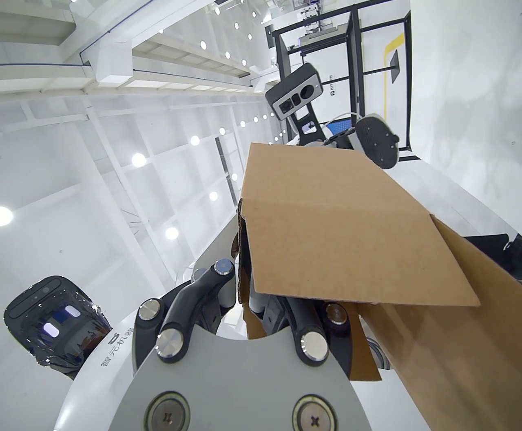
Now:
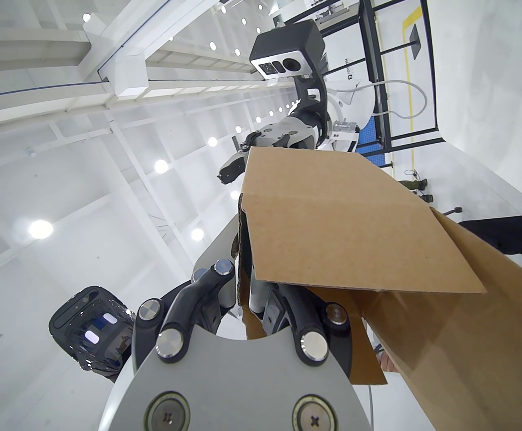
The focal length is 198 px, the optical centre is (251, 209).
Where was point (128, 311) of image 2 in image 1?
[94, 305]
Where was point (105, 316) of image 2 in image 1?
[67, 308]
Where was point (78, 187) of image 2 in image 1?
[44, 174]
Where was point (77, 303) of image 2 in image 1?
[36, 293]
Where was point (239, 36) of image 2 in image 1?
[230, 39]
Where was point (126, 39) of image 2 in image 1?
[114, 25]
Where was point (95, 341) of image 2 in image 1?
[55, 335]
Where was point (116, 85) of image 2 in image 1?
[98, 70]
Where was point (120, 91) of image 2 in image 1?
[102, 77]
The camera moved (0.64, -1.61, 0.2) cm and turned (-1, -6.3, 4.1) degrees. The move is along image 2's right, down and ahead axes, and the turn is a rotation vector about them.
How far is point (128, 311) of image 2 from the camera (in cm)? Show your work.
Match in image 1: (94, 305)
Lens distortion: small
With the camera's turn undone = (94, 305) rotated by (1, 6.3, -4.1) degrees = (134, 303)
Shift in y = 303 - 311 = -8 px, too small to triangulate
Estimated depth ~ 50.5 cm
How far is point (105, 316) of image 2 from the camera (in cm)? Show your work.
Match in image 1: (67, 308)
Lens distortion: too large to triangulate
Estimated depth ~ 45.4 cm
